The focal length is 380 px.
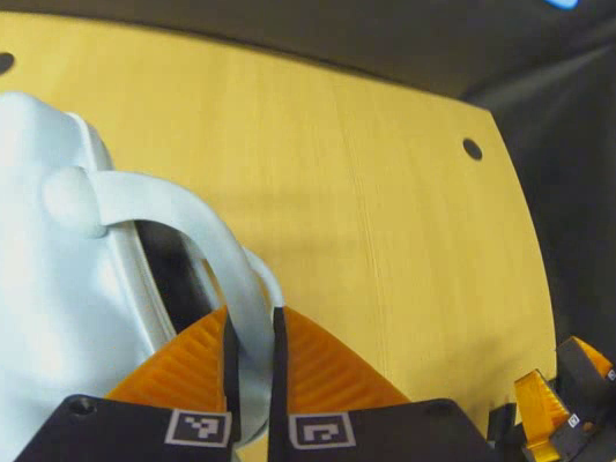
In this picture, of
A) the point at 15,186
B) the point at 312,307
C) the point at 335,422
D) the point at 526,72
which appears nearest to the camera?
the point at 335,422

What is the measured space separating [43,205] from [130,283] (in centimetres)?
4.8

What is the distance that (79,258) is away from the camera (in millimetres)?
118

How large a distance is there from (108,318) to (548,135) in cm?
80.3

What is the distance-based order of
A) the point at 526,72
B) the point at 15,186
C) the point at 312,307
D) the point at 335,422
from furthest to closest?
the point at 526,72
the point at 312,307
the point at 15,186
the point at 335,422

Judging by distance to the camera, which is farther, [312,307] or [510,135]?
[510,135]

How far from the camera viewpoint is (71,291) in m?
0.113

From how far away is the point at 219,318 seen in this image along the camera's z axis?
132mm

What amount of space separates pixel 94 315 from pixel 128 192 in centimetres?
5.4

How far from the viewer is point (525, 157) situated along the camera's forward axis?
0.694 meters

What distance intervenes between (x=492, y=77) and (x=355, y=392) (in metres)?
0.729

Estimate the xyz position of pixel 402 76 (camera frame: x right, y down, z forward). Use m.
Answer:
(0.165, -0.281, 0.550)

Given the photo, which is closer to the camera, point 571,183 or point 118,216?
point 118,216

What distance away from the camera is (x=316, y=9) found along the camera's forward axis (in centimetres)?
40.6

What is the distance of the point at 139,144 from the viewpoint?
0.340m

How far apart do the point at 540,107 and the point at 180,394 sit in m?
0.776

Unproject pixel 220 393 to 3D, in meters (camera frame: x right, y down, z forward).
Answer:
(-0.021, 0.051, 0.089)

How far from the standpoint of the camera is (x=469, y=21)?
1.409ft

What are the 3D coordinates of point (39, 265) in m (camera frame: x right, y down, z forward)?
(-0.094, 0.019, 0.108)

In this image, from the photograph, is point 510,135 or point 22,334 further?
point 510,135

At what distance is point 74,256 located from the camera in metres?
0.117

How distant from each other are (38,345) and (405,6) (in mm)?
546

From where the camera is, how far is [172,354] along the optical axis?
107 mm
